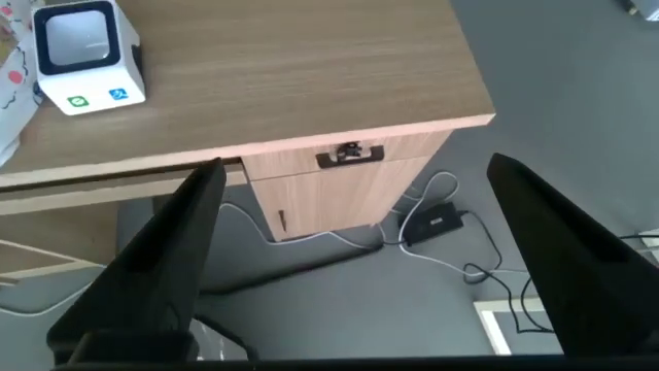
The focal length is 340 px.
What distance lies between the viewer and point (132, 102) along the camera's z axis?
1.129 ft

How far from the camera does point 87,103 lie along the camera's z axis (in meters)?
0.335

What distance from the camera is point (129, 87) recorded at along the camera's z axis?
0.333 meters

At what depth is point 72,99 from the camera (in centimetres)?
33.1

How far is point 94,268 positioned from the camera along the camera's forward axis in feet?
2.729

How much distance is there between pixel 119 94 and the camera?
33.6 centimetres

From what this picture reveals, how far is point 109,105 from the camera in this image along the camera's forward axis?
34.1 centimetres
